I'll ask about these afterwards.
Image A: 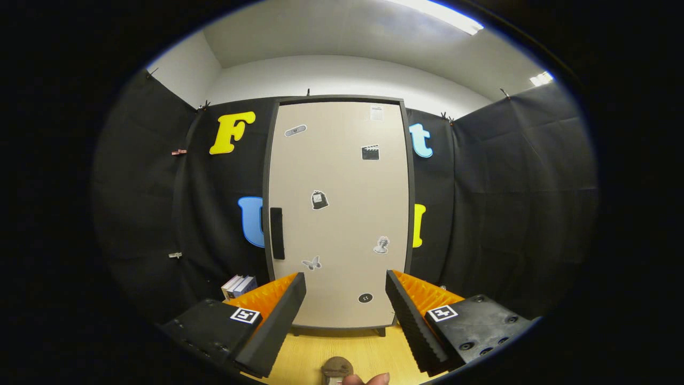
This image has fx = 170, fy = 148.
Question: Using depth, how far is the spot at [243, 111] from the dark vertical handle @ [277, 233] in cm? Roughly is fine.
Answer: Around 93 cm

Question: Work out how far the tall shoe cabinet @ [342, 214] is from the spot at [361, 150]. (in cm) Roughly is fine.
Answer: Around 20 cm

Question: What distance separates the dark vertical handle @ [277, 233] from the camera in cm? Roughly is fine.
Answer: Around 42 cm

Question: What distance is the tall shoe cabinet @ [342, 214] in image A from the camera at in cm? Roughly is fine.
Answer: Around 43 cm

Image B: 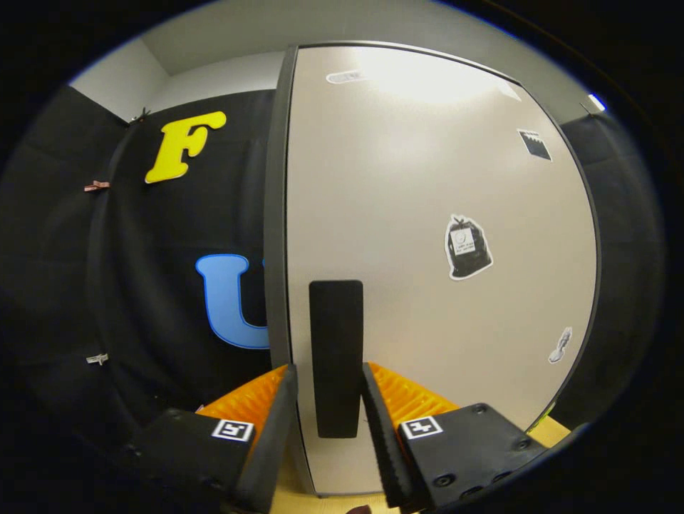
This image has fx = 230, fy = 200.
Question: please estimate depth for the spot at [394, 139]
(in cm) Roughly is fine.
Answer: Around 16 cm

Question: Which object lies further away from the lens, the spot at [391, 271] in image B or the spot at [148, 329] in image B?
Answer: The spot at [148, 329] in image B

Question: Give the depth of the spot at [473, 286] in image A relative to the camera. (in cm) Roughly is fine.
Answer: Around 74 cm

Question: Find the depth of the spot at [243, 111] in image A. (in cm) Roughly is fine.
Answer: Around 80 cm

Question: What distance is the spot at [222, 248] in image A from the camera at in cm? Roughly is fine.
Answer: Around 76 cm

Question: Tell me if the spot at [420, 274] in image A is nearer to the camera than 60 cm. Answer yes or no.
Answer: No

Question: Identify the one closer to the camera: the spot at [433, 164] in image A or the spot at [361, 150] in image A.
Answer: The spot at [361, 150] in image A

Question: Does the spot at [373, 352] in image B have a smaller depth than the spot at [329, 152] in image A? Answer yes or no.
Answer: Yes

